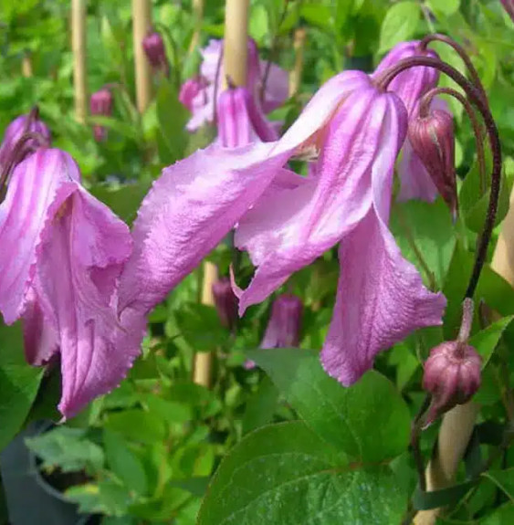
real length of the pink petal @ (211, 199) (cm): 5.1
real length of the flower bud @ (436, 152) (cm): 1.9
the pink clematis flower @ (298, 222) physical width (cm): 4.6
